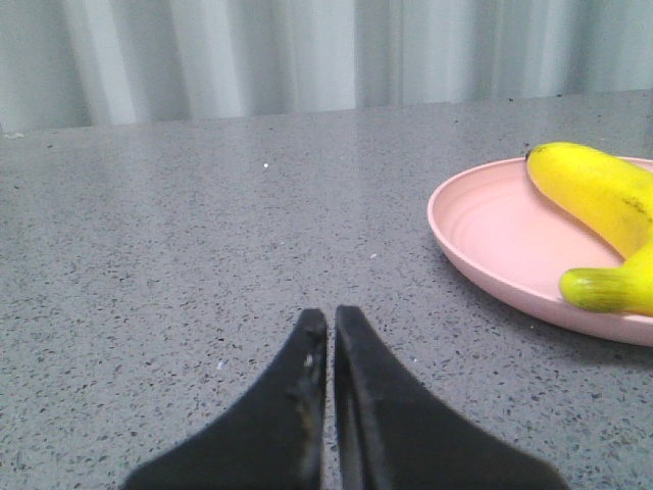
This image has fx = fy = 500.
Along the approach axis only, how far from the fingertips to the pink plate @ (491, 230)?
~20.3 cm

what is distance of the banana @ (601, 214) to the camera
~28.3 cm

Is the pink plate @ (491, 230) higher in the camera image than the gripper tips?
yes

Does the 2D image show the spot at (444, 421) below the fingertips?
yes

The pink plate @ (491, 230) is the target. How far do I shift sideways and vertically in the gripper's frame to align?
right 10.8 cm, down 4.5 cm

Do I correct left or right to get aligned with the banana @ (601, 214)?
right

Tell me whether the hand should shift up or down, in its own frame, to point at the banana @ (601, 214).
down

